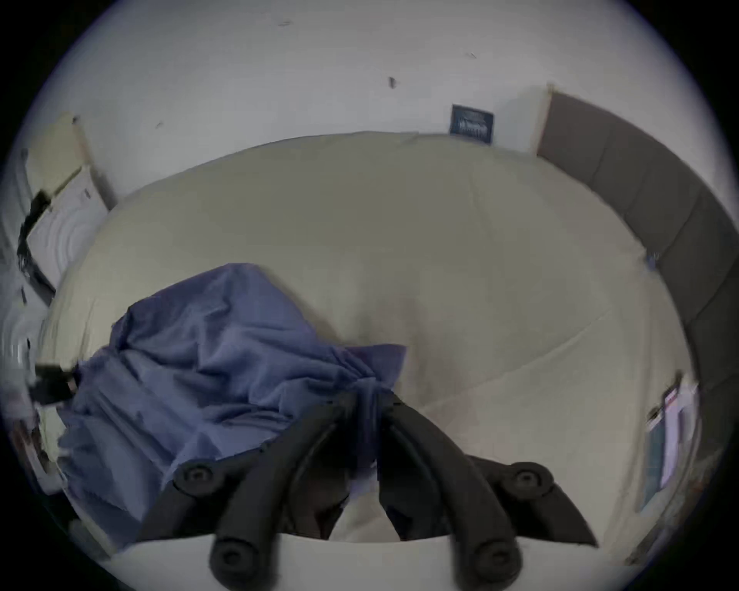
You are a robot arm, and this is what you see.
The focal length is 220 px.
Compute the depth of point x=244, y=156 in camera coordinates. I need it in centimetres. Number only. 42.9
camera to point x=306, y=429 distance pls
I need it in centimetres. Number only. 6.7
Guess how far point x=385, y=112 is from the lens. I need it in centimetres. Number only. 58.0
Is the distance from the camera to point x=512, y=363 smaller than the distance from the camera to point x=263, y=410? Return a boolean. false
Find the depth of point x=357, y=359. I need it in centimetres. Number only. 14.5
